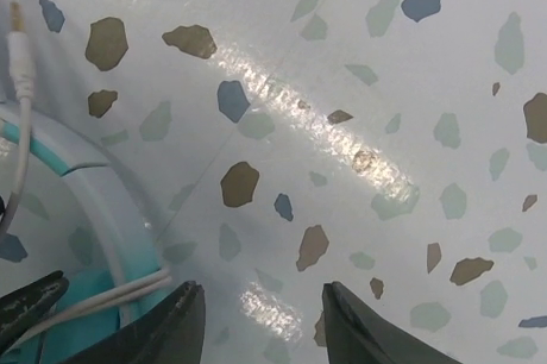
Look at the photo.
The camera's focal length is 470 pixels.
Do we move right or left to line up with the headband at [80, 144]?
left
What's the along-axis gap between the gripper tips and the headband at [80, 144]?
around 0.036 m
